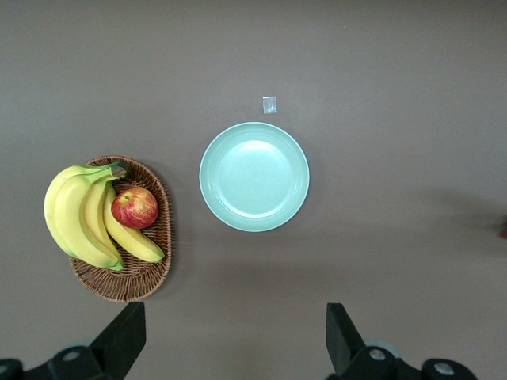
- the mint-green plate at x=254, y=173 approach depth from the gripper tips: 410mm
